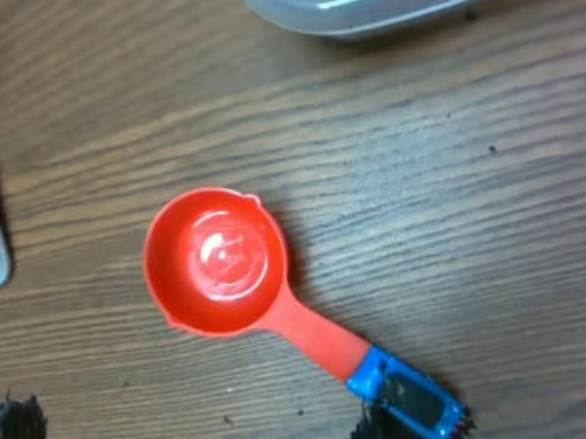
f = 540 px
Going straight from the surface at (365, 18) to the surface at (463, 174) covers 8.6 cm.
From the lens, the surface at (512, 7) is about 23.9 cm away.
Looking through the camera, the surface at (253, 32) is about 26.4 cm away.
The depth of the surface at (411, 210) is 24.3 cm.
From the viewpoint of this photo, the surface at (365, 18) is 18.5 cm away.
